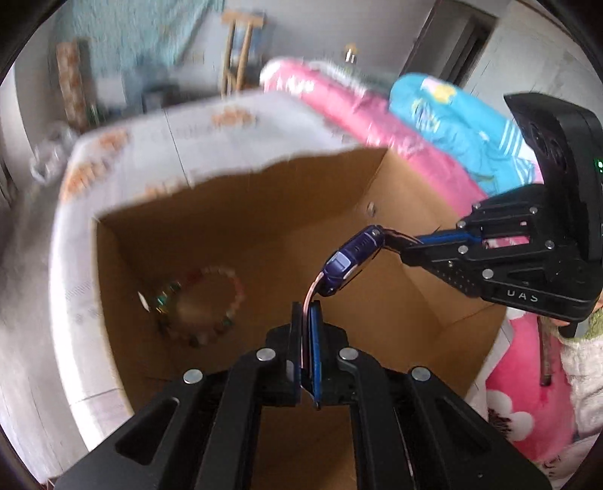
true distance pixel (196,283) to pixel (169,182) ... 0.174 metres
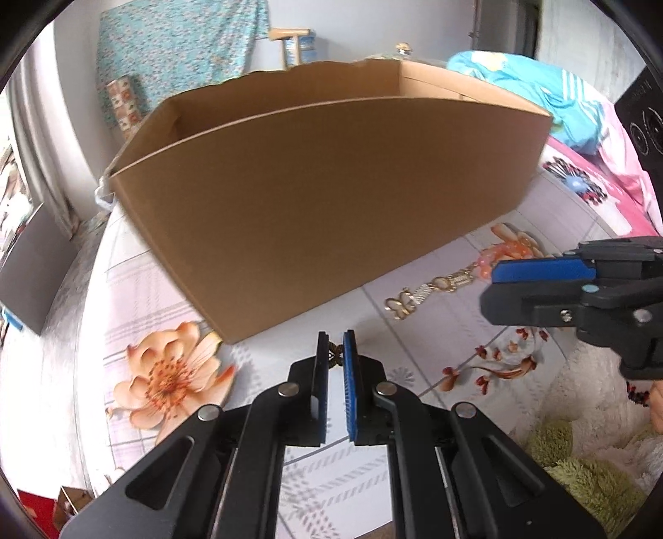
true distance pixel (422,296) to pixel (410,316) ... 0.017 metres
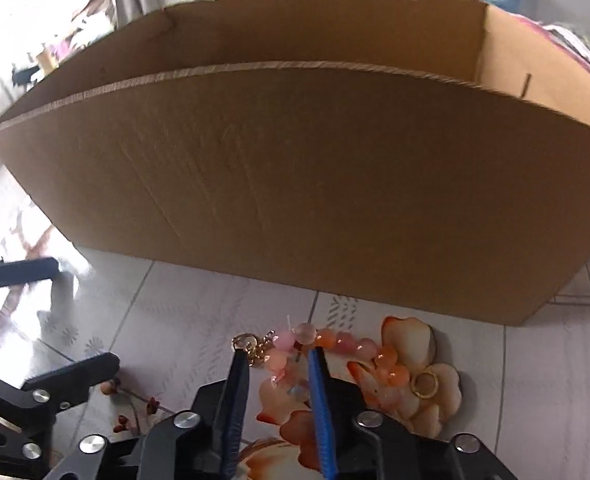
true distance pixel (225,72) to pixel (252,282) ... 0.113 metres
